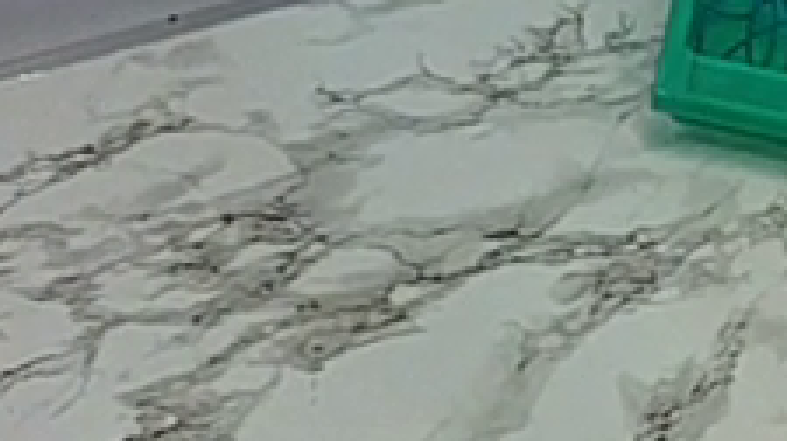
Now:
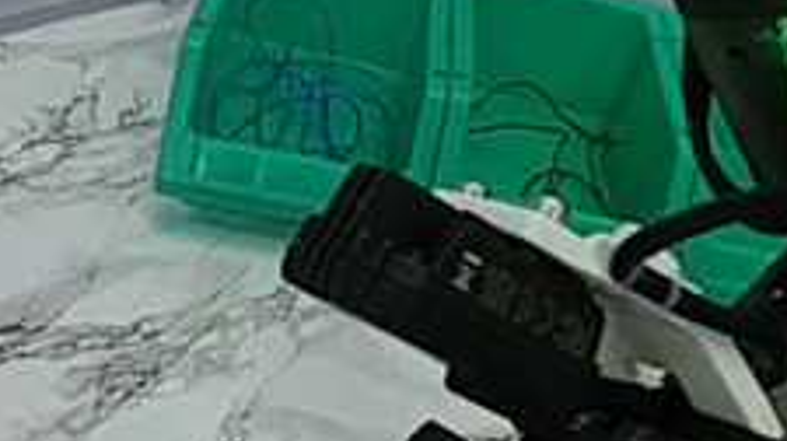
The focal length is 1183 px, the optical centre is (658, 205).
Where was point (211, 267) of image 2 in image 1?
[704, 183]
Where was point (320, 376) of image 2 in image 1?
out of view
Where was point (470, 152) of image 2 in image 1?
out of view
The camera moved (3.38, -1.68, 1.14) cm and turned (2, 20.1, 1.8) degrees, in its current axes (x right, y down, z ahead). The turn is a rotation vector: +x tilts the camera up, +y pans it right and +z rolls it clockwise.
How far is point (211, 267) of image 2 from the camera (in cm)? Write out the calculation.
In image 1: (704, 183)
Lens distortion: too large to triangulate
Depth: about 49.4 cm
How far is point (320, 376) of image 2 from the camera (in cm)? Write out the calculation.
In image 1: out of view, so can't triangulate
Depth: about 47.1 cm
